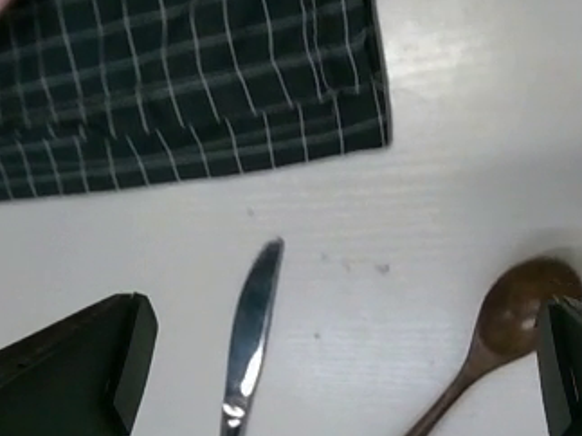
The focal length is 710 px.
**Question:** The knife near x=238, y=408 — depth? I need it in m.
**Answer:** 0.347 m

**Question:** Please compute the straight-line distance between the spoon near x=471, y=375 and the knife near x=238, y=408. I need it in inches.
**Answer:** 4.8 in

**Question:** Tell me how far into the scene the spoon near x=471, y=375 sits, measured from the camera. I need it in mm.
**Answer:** 282 mm

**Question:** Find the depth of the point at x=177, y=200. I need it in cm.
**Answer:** 33.3 cm

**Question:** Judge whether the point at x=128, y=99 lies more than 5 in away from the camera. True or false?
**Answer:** True

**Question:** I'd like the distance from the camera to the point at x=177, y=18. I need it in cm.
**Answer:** 30.2 cm

